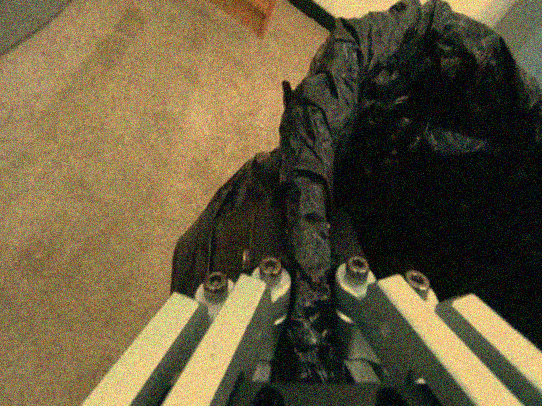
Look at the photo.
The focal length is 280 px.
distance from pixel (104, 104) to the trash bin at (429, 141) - 50.3 centimetres.
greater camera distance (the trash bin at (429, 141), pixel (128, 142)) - Pixel (128, 142).
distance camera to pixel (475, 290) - 21.1 centimetres.
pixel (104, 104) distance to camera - 47.9 centimetres.
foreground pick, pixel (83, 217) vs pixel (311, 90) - Pixel (311, 90).
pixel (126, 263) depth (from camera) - 38.0 centimetres.
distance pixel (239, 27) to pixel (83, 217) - 61.1 centimetres.
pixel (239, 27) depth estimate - 81.1 centimetres.
